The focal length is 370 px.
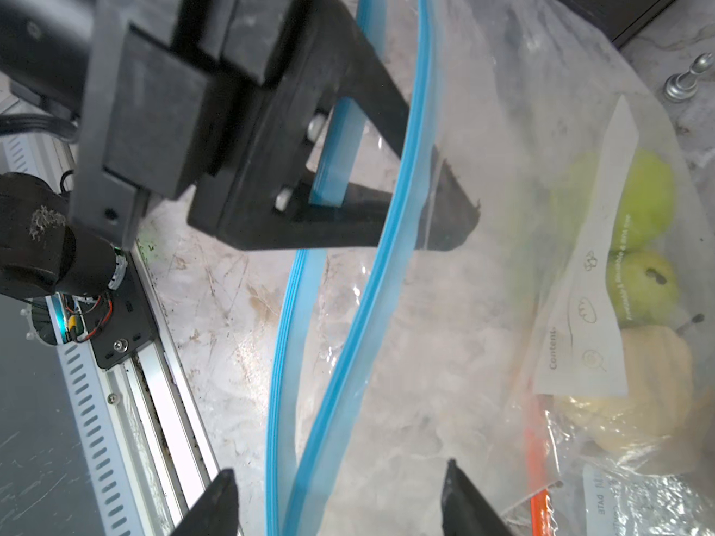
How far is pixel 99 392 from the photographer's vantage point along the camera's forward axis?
0.37 meters

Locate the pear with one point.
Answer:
(639,385)

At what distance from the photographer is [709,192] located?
12.98 inches

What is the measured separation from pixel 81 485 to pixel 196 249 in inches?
9.78

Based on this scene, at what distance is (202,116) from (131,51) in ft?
0.06

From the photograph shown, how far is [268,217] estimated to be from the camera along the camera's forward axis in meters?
0.10

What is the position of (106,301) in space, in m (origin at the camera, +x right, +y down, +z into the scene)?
(-0.269, 0.034, 0.378)

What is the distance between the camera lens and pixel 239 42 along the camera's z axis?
0.257 ft

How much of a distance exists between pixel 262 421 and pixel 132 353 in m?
0.16

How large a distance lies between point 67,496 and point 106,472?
4.9 centimetres

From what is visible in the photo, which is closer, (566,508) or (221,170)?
(221,170)

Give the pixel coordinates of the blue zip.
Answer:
(414,142)

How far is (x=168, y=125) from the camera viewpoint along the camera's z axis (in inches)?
3.07

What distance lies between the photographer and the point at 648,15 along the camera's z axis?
1.091ft

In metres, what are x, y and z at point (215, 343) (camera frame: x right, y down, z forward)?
(-0.146, 0.072, 0.365)

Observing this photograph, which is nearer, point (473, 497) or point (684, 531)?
point (473, 497)

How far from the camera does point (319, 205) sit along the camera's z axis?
4.61 inches

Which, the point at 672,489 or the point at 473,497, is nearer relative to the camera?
the point at 473,497

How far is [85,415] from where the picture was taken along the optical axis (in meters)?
0.36
